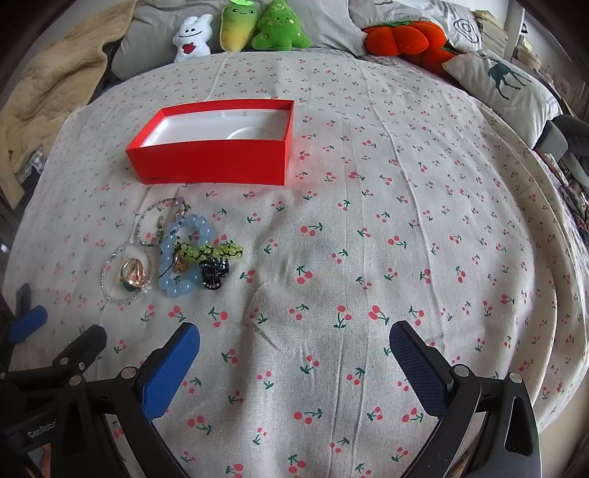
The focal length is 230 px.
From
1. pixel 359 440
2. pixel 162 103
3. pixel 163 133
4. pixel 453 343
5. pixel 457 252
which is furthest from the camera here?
pixel 162 103

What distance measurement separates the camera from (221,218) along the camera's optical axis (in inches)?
7.83

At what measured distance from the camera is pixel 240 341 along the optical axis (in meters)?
0.146

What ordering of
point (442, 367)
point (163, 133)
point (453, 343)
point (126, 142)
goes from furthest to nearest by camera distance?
point (126, 142) → point (163, 133) → point (453, 343) → point (442, 367)

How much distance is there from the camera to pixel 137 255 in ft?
0.584

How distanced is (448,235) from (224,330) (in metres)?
0.229

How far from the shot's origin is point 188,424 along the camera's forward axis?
0.110m

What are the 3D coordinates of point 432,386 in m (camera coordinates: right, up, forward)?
(0.049, -0.046, 0.061)

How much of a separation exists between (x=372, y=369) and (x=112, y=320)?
21.2cm

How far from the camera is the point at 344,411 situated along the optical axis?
0.123 meters

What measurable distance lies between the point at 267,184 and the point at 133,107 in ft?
1.335

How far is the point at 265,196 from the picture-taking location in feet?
0.685

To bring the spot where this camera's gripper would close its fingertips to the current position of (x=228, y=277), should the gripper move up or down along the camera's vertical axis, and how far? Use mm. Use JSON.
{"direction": "up", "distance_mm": 22}

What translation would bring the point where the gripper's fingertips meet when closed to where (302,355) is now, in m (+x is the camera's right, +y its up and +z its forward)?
(0.003, -0.028, 0.012)

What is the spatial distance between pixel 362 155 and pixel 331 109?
0.118 meters

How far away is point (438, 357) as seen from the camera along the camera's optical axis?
0.224ft

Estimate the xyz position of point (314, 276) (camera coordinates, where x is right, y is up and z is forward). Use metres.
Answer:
(0.015, -0.014, 0.176)

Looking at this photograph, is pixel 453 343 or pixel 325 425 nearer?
pixel 325 425

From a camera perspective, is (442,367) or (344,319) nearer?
(442,367)

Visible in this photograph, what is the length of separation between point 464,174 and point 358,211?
20.8 cm

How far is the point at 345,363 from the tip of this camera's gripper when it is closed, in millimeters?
47

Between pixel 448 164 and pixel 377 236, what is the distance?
0.201 m

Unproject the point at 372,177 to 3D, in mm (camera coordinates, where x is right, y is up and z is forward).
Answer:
(84, 89, 225)

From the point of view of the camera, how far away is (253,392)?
123mm

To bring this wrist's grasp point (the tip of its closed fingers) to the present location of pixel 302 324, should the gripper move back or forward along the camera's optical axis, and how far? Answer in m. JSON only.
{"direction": "forward", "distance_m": 0.019}

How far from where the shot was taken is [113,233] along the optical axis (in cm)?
18.6

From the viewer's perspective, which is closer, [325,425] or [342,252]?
[325,425]
